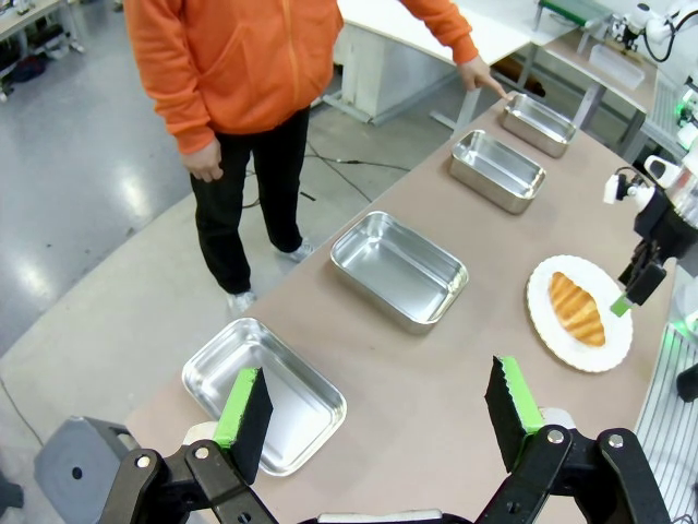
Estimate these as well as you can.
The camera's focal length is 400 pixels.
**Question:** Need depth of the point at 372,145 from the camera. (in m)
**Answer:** Somewhere near 2.168 metres.

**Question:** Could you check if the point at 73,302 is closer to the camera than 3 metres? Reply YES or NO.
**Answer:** YES

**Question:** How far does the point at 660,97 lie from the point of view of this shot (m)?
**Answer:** 1.294 metres or so.

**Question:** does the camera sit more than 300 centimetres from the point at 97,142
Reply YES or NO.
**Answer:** NO

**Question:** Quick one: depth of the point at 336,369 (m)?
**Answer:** Close to 0.520 metres.

